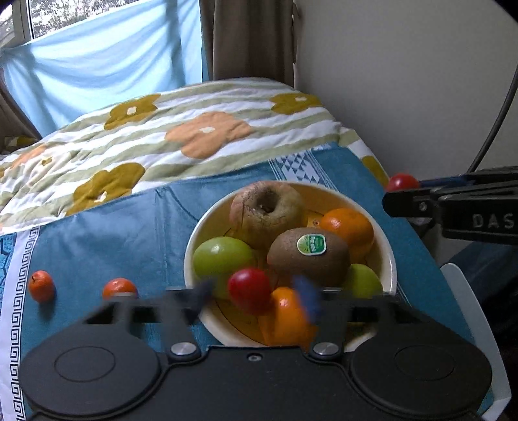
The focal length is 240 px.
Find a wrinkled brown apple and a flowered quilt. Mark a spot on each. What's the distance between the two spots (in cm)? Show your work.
Wrinkled brown apple: pixel (265, 213), depth ≈ 21.1 cm
Flowered quilt: pixel (194, 130), depth ≈ 77.5 cm
Offset in the image plane ≈ 38.6 cm
Depth offset = 77.5 − 21.1 = 56.4 cm
Total distance = √(offset in the image plane² + depth offset²) = √(38.6² + 56.4²) = 68.3 cm
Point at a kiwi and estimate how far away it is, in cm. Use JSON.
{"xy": [308, 257], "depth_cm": 16.7}
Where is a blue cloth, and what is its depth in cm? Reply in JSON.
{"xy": [113, 227], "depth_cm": 28.2}
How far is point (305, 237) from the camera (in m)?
0.177
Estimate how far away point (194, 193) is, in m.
0.317
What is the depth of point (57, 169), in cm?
69.6
